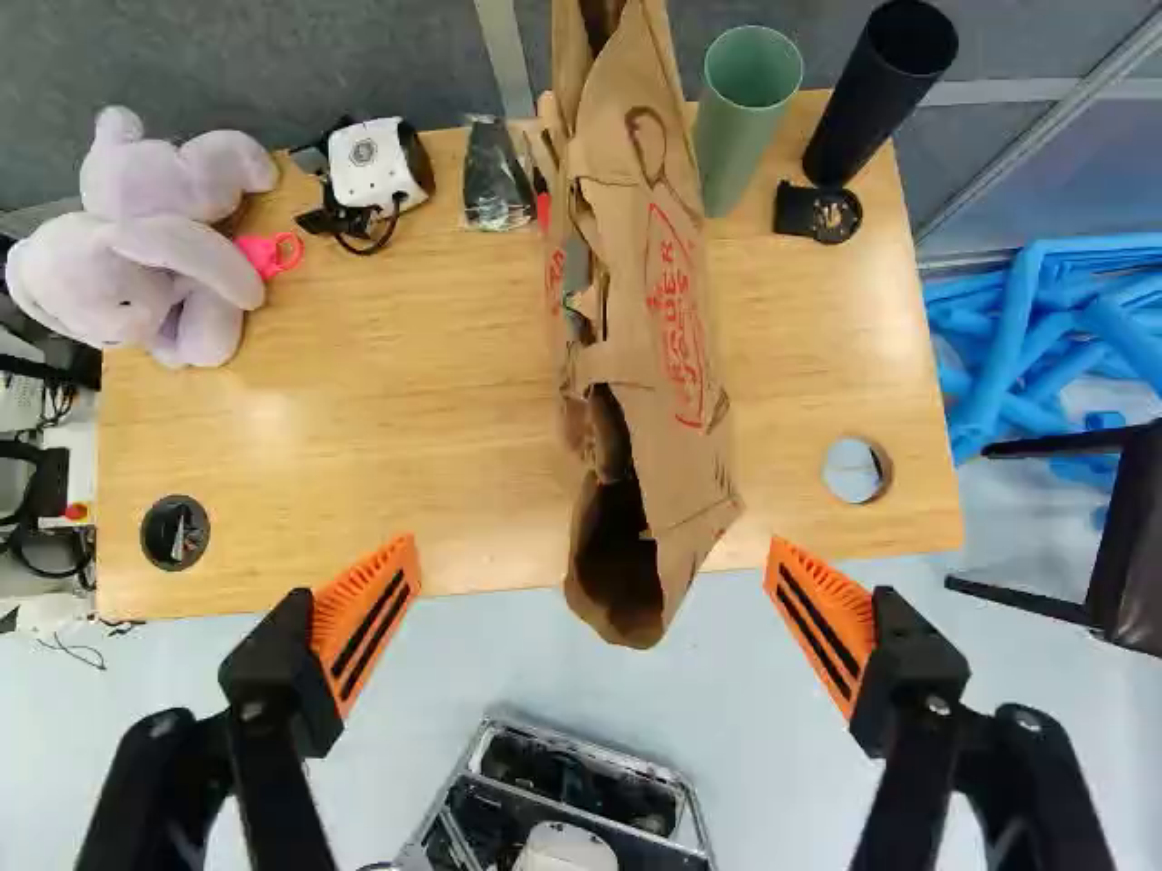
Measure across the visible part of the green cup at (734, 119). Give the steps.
True size ≈ 7.8 cm
Opposite edges: (699, 102), (772, 138)
Size in pixels = √((772 - 699)² + (138 - 102)²) = 81 px
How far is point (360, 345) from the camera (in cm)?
54.7
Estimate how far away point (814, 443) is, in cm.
51.4
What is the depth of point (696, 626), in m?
1.171
